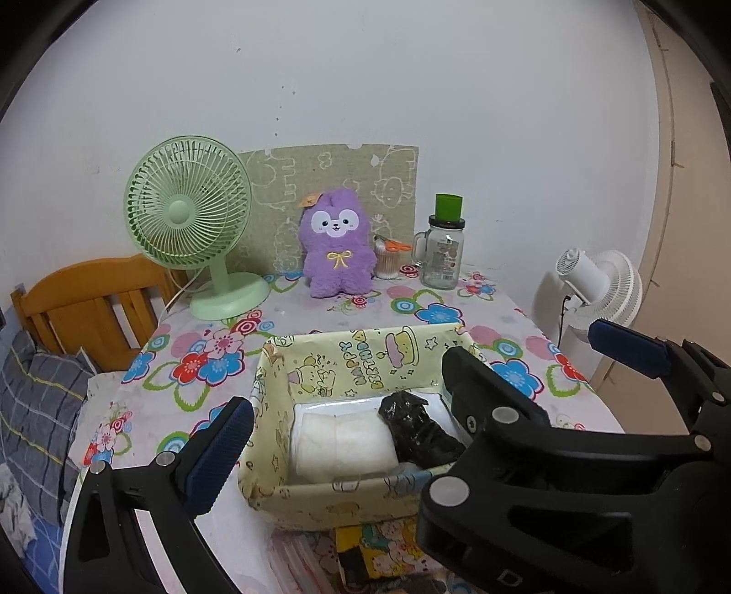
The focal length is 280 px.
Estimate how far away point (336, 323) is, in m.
0.451
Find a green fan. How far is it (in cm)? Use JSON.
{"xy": [188, 190], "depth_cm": 30.1}
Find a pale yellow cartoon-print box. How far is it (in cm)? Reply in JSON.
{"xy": [359, 363], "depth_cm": 27.4}
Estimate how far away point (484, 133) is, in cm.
51.4
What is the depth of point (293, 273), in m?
0.618
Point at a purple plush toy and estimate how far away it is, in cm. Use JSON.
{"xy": [333, 227], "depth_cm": 50.0}
